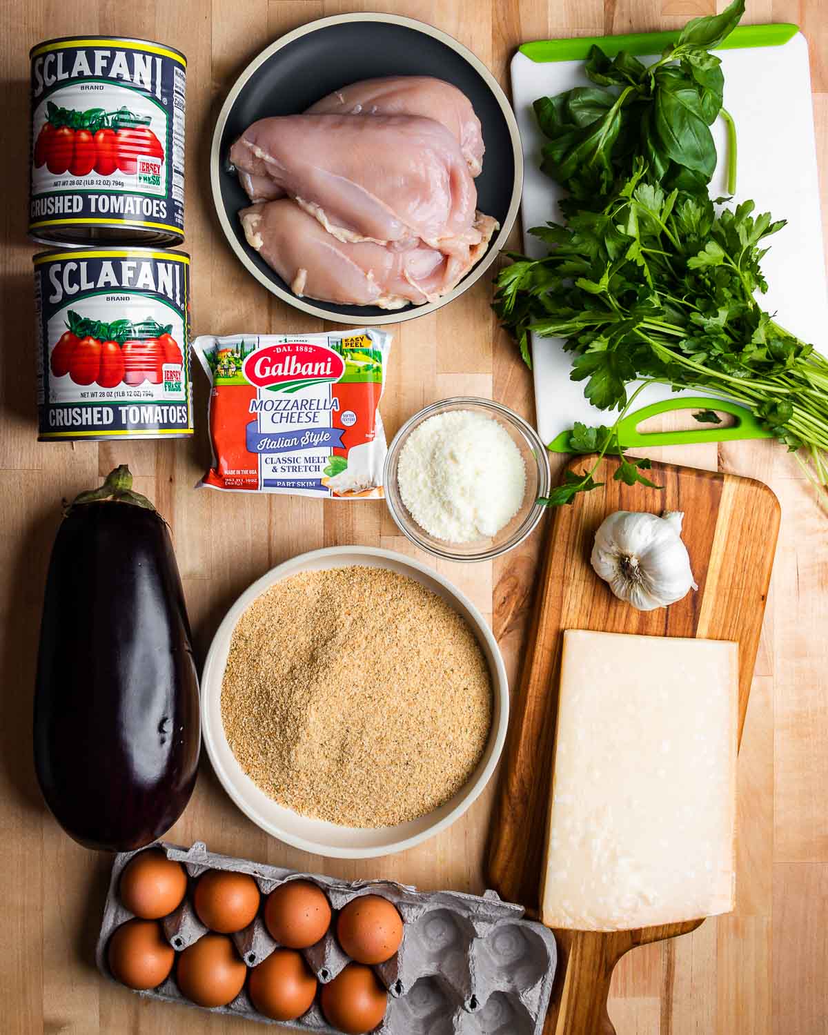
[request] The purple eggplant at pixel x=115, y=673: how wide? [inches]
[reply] 3.8 inches
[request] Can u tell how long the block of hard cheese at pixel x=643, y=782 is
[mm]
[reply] 195 millimetres
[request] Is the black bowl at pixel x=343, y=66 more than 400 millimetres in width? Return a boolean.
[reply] false
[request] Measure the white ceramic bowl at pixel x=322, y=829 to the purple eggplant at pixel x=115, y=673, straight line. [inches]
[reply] 7.1 inches
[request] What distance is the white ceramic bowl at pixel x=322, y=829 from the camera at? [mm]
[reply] 763 millimetres
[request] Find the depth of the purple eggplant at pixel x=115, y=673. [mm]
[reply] 695 millimetres
